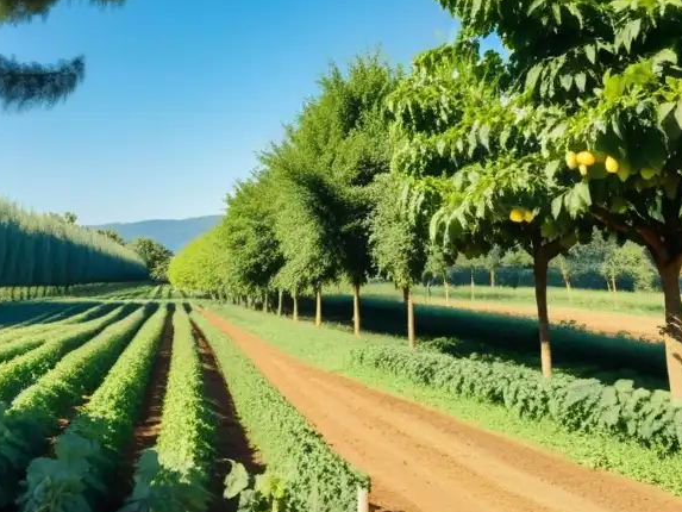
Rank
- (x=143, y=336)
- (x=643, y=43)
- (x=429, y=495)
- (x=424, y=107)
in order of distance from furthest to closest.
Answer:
(x=143, y=336)
(x=424, y=107)
(x=429, y=495)
(x=643, y=43)

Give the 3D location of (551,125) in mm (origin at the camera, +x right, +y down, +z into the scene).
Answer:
(2180, -1372, 6211)

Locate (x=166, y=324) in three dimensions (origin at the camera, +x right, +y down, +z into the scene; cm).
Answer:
(-960, 361, 3311)

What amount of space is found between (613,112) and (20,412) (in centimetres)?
691

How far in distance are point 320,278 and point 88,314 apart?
22.3 metres

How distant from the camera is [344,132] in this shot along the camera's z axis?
75.2 feet

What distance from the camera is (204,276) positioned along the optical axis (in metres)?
60.3

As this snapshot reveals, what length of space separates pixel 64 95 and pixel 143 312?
38727mm

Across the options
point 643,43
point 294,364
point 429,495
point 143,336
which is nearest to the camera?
point 643,43

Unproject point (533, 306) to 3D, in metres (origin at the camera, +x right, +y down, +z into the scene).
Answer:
(16.91, 4.19, 54.59)

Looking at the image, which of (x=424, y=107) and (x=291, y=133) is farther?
(x=291, y=133)

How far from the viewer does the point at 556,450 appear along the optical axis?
8601 millimetres

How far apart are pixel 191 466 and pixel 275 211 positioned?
2285 centimetres

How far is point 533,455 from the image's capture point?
8530 millimetres

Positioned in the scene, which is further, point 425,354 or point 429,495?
point 425,354

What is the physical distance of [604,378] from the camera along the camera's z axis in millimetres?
11378

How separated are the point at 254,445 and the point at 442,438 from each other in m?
2.88

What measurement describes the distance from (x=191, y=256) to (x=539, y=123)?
7513 cm

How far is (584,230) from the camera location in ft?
29.2

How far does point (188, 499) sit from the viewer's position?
14.6ft

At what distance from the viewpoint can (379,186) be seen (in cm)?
1792

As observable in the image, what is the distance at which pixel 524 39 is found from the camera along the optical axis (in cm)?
636

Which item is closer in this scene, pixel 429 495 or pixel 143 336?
pixel 429 495
